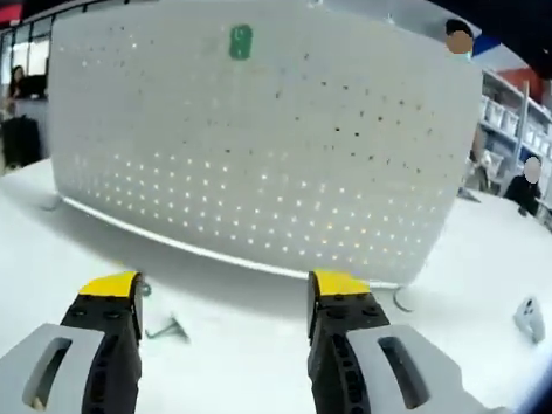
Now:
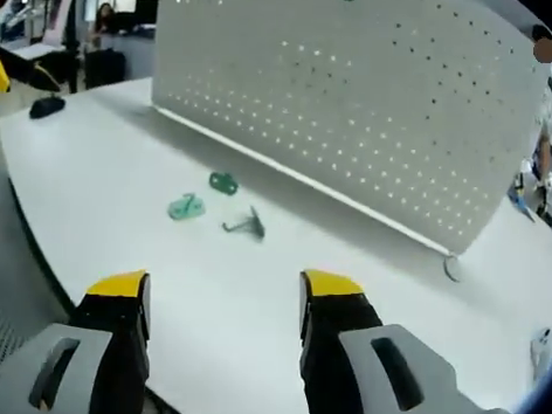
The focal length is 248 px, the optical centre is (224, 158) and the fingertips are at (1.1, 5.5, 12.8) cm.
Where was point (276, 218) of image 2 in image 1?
[196, 310]
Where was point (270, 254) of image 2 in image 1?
[199, 352]
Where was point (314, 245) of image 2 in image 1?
[243, 328]
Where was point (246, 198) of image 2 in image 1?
[162, 297]
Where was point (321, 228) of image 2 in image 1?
[242, 309]
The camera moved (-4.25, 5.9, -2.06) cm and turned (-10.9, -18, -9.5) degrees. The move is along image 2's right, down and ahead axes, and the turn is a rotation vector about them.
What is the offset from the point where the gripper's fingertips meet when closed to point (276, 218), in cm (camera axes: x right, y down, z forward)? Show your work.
Same point in image 1: (196, 310)
Lens distortion: too large to triangulate
Estimated depth ≈ 31.8 cm
Right of the camera ≈ 6.9 cm
Down from the camera ≈ 7.9 cm
Offset = (right, down, depth) - fingertips = (6.9, 7.9, 31.8) - (1.1, 5.5, 12.8) = (5.8, 2.4, 19.0) cm
Between the fingers? no
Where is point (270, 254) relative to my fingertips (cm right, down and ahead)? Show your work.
Same point in image 1: (199, 352)
Lens distortion: too large to triangulate
Estimated depth ≈ 26.3 cm
Right of the camera ≈ 5.3 cm
Down from the camera ≈ 10.9 cm
Offset = (right, down, depth) - fingertips = (5.3, 10.9, 26.3) - (1.1, 5.5, 12.8) = (4.2, 5.4, 13.5) cm
Between the fingers? no
